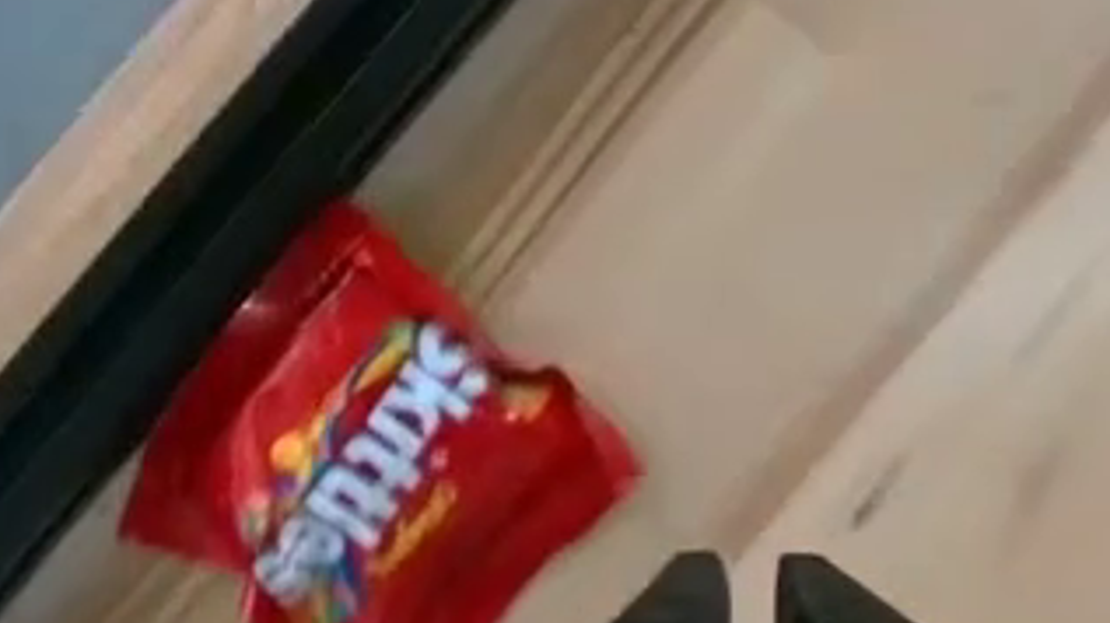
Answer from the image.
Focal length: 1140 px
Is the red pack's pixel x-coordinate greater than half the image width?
no
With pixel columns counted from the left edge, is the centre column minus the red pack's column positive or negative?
positive
